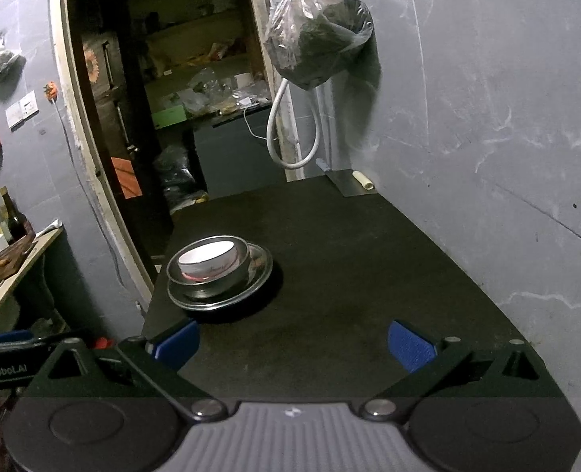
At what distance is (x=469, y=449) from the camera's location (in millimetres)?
34

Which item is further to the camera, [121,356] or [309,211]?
[309,211]

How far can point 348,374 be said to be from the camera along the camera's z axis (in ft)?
0.919

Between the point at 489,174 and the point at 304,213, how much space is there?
1.289ft

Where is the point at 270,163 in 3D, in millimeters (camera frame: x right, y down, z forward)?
(-98, -355, 1412)

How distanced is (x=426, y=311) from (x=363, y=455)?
336 millimetres

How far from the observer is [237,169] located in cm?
139.2

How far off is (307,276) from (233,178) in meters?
1.076

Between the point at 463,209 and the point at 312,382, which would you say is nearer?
the point at 312,382

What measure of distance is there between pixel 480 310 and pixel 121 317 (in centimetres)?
138.6

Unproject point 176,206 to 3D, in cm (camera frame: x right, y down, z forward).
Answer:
(-76.2, -20.5, 186.3)

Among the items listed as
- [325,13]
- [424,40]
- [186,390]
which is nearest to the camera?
[186,390]

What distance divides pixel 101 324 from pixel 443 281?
1.432 m

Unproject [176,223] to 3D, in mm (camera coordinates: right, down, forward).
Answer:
(-283, -34, 699)

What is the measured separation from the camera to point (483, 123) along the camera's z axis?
0.901 feet

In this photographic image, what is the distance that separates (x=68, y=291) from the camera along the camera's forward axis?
105.3 cm

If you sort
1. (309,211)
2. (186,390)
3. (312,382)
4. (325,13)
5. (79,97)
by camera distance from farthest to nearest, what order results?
(79,97)
(309,211)
(325,13)
(312,382)
(186,390)

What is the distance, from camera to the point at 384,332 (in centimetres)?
31.9

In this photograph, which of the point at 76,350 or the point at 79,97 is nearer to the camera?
the point at 76,350

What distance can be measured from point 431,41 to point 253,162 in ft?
3.759

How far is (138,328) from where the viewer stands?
1.234m

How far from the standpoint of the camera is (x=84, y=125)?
32.48 inches

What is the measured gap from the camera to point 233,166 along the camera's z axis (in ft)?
4.524
